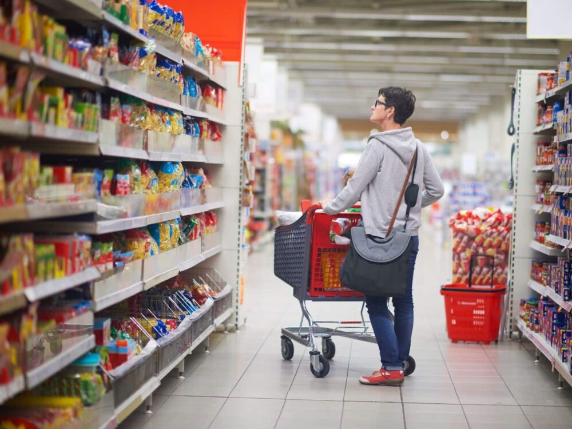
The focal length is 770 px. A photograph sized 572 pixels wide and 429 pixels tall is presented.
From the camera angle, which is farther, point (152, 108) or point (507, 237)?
point (507, 237)

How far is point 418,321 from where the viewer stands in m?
7.12

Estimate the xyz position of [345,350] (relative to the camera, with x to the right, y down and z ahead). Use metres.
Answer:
(0.45, 1.02, 5.74)

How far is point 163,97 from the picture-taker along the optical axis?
4.38 metres

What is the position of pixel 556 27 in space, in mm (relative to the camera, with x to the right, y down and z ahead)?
(2105, -1455, 5905)

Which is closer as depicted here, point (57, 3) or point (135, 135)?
point (57, 3)

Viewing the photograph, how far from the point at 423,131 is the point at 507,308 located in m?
37.8

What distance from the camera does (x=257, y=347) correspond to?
5.74 metres

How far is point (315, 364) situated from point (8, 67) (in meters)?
2.80

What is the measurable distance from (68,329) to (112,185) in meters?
0.82

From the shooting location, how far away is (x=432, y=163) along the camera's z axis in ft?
15.7

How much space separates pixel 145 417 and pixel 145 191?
3.96 feet

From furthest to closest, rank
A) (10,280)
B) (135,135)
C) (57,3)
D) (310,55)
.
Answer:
(310,55) → (135,135) → (57,3) → (10,280)

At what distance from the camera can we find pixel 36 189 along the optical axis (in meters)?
2.88

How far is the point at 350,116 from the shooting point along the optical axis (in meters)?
42.3

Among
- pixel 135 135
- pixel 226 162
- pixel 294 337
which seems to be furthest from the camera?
pixel 226 162

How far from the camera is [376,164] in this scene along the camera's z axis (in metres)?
4.50

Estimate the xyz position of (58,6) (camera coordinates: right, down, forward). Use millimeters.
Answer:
(-934, -855, 3164)

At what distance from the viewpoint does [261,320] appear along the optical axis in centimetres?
700

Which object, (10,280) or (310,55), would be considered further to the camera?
(310,55)

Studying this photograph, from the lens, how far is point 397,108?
15.2 feet

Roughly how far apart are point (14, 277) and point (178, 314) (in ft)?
7.54

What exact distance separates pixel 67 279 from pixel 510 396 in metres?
2.73
